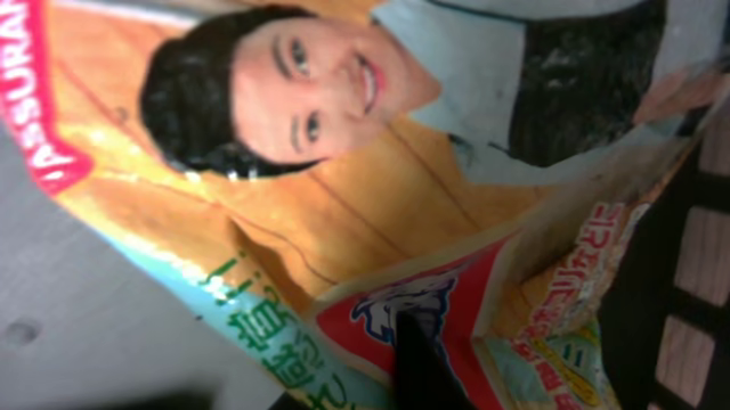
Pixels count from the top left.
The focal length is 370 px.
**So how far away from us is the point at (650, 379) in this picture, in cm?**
12.1 cm

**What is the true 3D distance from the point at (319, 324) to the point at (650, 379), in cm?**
12.0 cm

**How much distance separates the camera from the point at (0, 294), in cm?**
9.3 cm

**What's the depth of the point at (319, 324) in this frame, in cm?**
6.9 cm

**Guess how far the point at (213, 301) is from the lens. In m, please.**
0.060 m

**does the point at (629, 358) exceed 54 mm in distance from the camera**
yes

